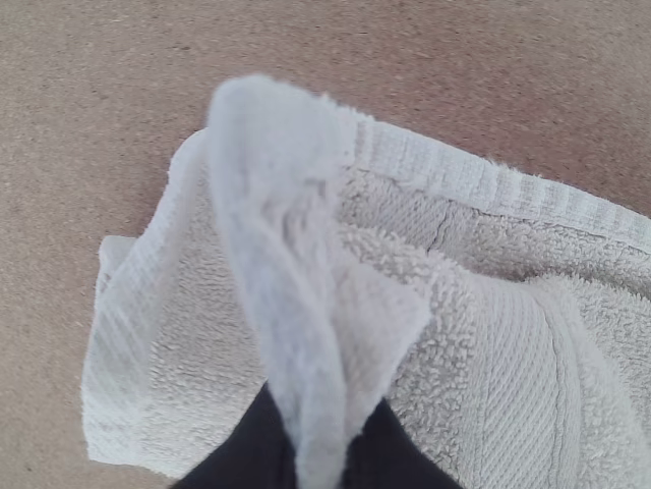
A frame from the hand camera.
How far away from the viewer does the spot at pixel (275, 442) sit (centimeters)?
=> 6.4
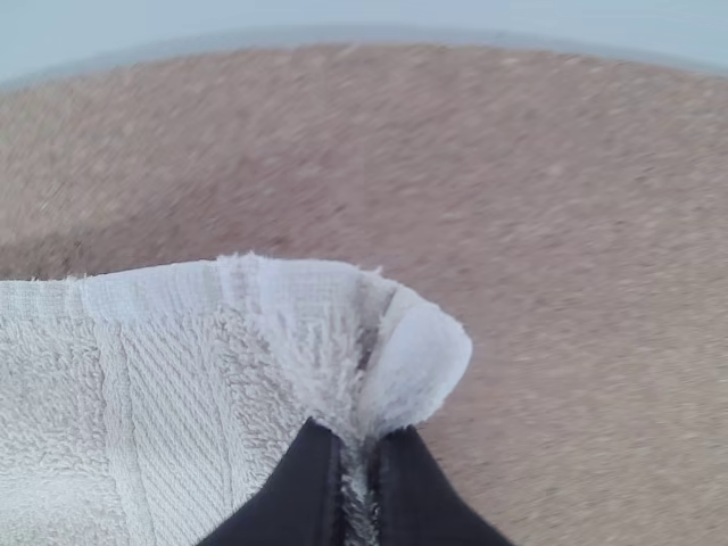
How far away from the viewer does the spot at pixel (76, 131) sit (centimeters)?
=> 11.8
